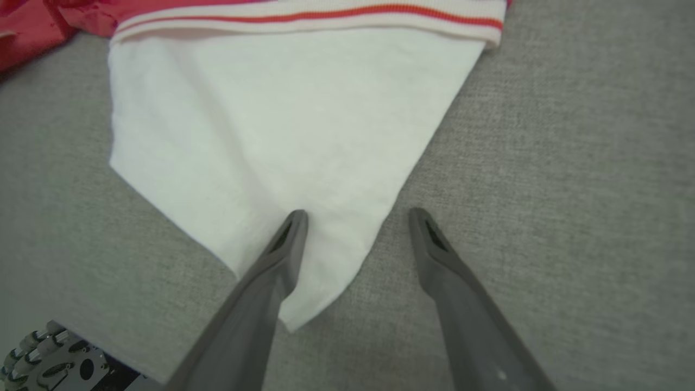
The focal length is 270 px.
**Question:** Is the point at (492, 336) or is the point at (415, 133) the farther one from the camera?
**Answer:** the point at (415, 133)

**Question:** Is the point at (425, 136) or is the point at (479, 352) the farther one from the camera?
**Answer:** the point at (425, 136)

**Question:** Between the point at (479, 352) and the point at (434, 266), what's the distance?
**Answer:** around 2.5 cm

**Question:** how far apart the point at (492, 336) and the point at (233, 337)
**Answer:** around 5.9 cm

